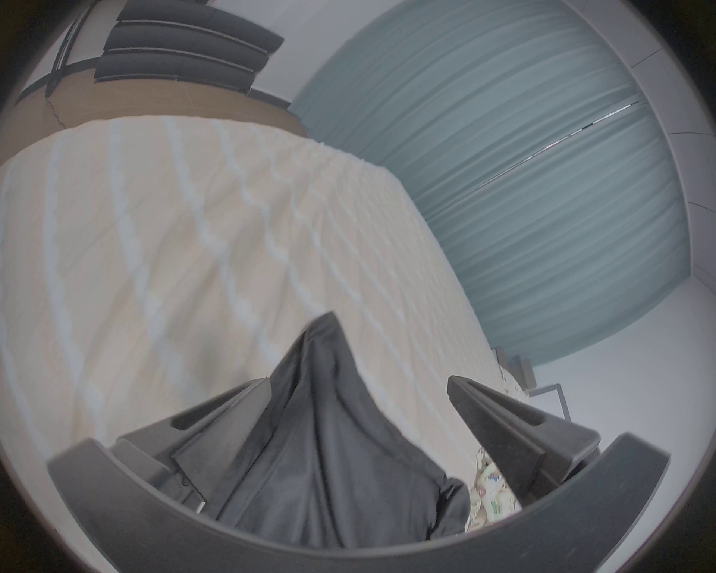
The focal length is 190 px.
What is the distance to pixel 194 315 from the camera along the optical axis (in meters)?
0.12

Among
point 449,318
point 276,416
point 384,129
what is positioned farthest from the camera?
point 384,129

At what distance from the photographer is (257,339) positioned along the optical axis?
0.16m

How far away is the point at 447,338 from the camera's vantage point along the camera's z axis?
529 mm

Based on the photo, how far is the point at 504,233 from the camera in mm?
1138

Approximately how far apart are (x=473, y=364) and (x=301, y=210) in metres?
0.78

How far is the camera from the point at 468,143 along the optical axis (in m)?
1.01

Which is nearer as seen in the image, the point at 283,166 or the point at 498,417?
the point at 498,417

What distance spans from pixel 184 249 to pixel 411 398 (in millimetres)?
363

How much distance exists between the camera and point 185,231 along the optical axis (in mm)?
140

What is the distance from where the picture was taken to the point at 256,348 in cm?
15.4

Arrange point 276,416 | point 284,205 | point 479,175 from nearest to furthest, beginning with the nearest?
point 276,416, point 284,205, point 479,175

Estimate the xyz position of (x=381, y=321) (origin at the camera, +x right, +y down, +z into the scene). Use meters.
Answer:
(0.040, 0.057, 0.315)

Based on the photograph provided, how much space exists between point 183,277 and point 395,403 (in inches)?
11.68

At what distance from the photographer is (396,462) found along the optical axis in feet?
0.66

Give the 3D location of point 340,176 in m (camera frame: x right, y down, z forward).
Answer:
(-0.041, -0.277, 0.447)

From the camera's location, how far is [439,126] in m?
1.04

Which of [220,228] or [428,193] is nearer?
[220,228]

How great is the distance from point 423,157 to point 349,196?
3.734 ft

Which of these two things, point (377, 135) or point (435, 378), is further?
point (377, 135)

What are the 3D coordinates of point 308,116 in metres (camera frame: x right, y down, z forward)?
(-0.435, -1.542, 1.387)

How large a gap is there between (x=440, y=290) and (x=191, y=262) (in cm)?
69.9

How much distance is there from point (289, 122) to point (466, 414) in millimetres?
2041
